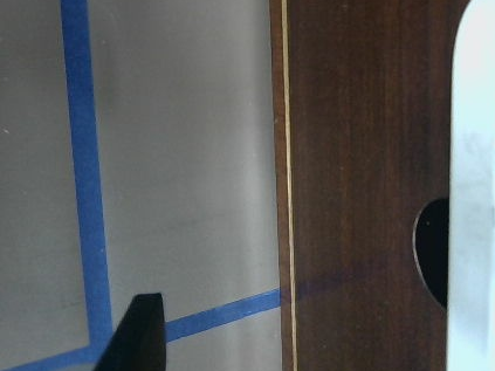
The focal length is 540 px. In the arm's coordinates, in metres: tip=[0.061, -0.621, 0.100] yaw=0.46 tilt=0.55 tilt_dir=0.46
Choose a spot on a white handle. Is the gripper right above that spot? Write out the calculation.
White handle: at (486, 177)
Where the gripper would land: (193, 213)
Offset right in the image ≈ 0.005 m
Offset up in the image ≈ 0.047 m
Image right, in the arm's axes = (cos(yaw), sin(yaw)) = (cos(0.46), sin(0.46)) = (0.896, 0.444)
Image up, in the arm's axes = (-sin(yaw), cos(yaw)) = (-0.444, 0.896)
Move = offset right × image right + offset up × image up = 0.005 × (0.896, 0.444) + 0.047 × (-0.444, 0.896) = (-0.016, 0.044) m
Goal = tip + move = (0.061, -0.621) + (-0.016, 0.044) = (0.045, -0.577) m
Distance to move = √((-0.016)² + 0.044²) = 0.047 m
Lined up (within 0.02 m)? 0.047 ≥ 0.02, so no
